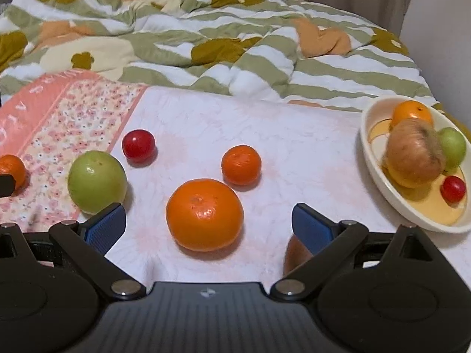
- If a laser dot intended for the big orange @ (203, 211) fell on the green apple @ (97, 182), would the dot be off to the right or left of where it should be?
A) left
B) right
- A
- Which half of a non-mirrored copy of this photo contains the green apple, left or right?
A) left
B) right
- A
